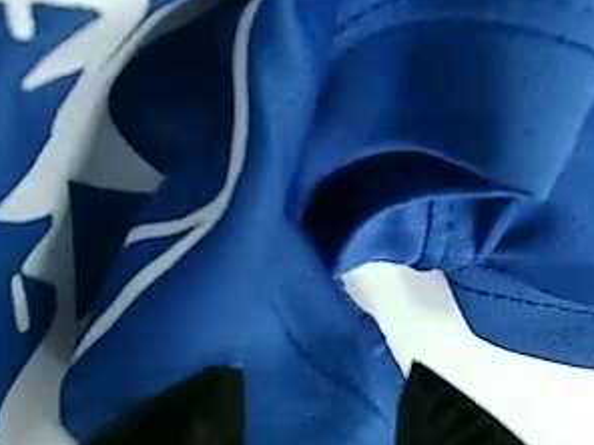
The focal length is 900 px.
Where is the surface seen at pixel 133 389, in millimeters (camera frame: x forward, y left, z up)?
(136, 25, -25)

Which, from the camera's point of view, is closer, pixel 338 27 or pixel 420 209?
pixel 338 27

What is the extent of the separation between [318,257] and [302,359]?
1.6 cm

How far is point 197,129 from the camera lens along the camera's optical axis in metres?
0.13

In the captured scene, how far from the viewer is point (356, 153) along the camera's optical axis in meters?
0.13

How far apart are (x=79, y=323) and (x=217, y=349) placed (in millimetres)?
24

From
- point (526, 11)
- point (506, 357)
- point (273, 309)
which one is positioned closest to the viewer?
point (526, 11)

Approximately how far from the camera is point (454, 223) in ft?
0.51

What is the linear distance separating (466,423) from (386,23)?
2.09 inches

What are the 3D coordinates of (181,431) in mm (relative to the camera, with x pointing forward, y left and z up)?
(116, 15, -27)

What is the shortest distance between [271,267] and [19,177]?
0.127 ft

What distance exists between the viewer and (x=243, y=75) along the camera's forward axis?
117mm

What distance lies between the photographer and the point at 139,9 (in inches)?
4.13

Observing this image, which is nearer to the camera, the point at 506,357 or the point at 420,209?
the point at 420,209

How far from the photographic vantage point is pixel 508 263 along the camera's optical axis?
0.17m

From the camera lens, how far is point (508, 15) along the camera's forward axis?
0.373 ft

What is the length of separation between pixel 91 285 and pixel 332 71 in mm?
50

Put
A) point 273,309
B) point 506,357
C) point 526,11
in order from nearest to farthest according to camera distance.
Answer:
1. point 526,11
2. point 273,309
3. point 506,357

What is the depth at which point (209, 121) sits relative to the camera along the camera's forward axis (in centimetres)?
12.6

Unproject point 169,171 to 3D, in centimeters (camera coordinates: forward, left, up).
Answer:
(13.1, 1.8, 0.7)

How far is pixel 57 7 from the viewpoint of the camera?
3.98 inches

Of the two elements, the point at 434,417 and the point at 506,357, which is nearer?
the point at 434,417

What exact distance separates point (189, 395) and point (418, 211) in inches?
2.02
